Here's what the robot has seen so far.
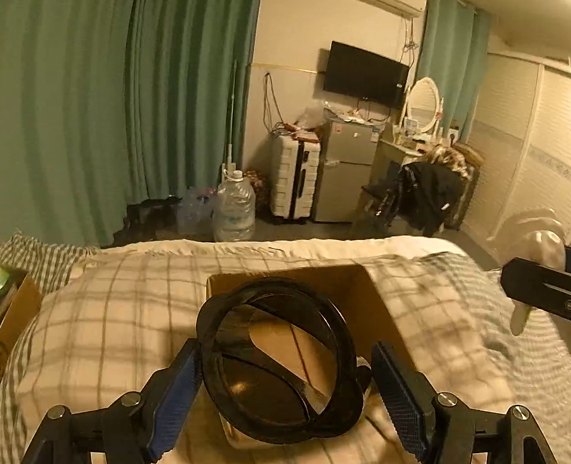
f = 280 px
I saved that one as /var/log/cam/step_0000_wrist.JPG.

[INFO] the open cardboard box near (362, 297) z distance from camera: 38 cm
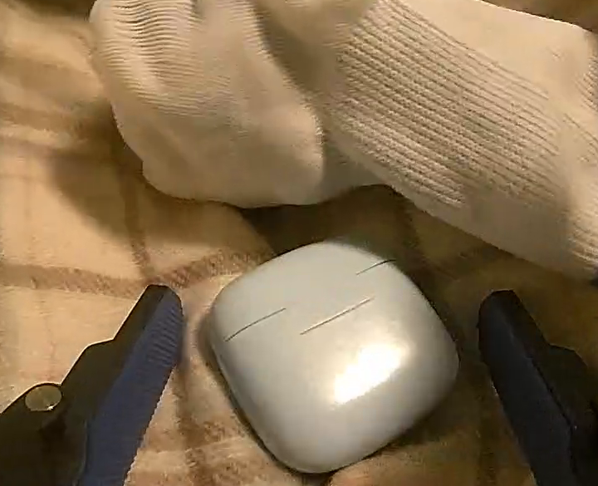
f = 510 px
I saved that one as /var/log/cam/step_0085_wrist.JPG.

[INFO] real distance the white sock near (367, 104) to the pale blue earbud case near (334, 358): 5 cm
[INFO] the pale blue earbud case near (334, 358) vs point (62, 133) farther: point (62, 133)
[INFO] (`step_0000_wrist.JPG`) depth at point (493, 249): 215 cm
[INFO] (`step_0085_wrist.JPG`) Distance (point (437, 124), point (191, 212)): 7 cm
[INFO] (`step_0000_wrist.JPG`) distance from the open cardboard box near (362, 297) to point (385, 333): 7 cm
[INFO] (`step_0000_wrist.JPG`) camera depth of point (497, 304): 42 cm
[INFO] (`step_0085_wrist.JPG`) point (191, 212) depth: 13 cm
